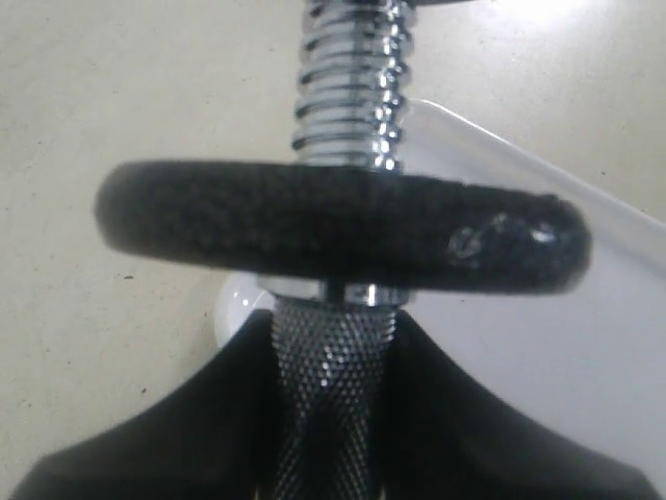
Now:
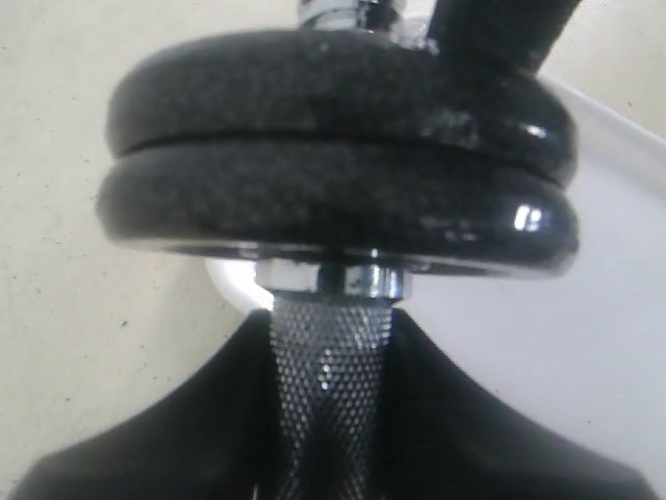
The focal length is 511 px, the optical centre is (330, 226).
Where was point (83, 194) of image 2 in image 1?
[110, 268]
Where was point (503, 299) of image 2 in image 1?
[489, 360]
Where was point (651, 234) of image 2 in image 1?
[627, 296]
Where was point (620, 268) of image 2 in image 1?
[598, 329]
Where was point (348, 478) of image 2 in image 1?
moved
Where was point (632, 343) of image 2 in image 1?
[610, 401]
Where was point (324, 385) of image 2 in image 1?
moved
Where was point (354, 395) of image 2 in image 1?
moved
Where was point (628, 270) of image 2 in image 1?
[605, 331]
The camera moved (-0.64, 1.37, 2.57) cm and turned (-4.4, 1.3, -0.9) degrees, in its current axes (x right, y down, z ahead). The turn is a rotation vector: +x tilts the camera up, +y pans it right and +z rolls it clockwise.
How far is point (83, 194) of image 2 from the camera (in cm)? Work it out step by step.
Same point in image 1: (110, 268)
Lens distortion: small
Corrected for the turn = (110, 268) rotated by (4.4, -1.3, 0.9) degrees = (96, 225)
Disparity in y = 225 - 194 = 31 px
Pixels from centre = 225 - 226 = -1 px
Depth = (focal length * move down - pixels from centre * move ahead) / disparity = (511 * 1.37 - (-1) * 2.57) / 31 = (700.07 - (-2.57)) / 31 = 702.64 / 31 = 22.7 cm
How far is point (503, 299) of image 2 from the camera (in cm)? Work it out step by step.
Same point in image 1: (489, 360)
Lens distortion: small
Corrected for the turn = (489, 360) rotated by (4.4, -1.3, 0.9) degrees = (472, 320)
Disparity in x = 472 - 503 = -31 px
Pixels from centre = 472 - 330 = 142 px
Depth = (focal length * move right - pixels from centre * move ahead) / disparity = (511 * (-0.64) - 142 * 2.57) / (-31) = (-327.04 - 364.94) / (-31) = -691.98 / (-31) = 22.3 cm
